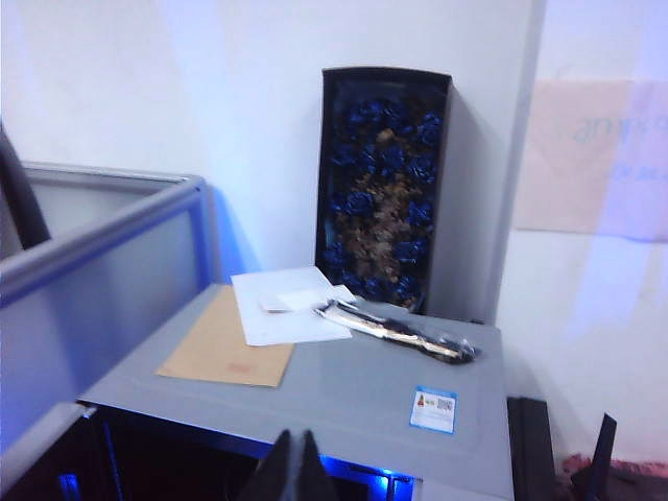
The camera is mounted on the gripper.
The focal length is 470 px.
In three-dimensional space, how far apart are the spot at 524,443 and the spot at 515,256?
280 millimetres

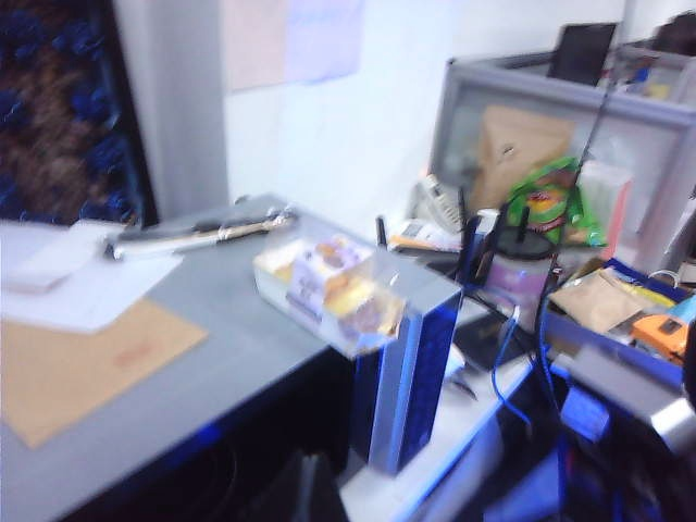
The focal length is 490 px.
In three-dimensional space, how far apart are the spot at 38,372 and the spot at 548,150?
1007 millimetres

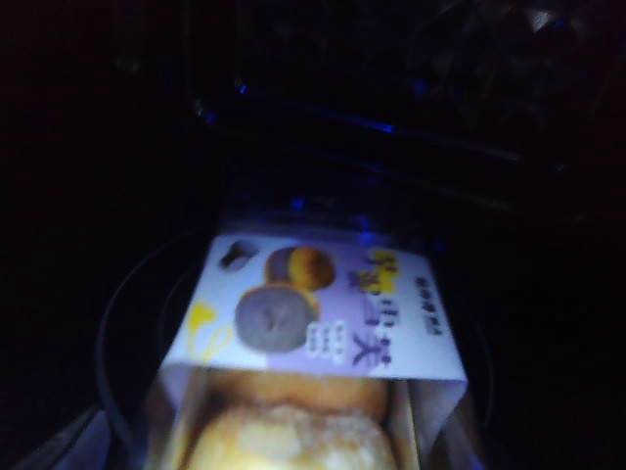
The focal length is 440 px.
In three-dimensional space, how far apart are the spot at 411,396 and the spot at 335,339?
19 millimetres

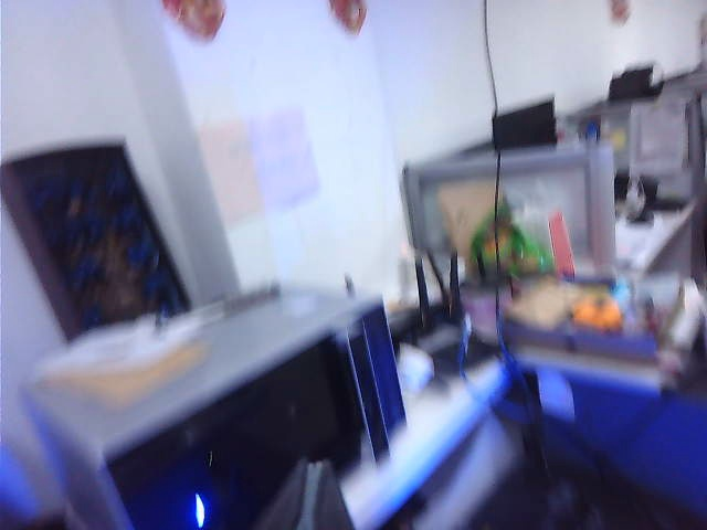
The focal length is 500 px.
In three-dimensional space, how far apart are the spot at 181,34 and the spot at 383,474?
888 millimetres

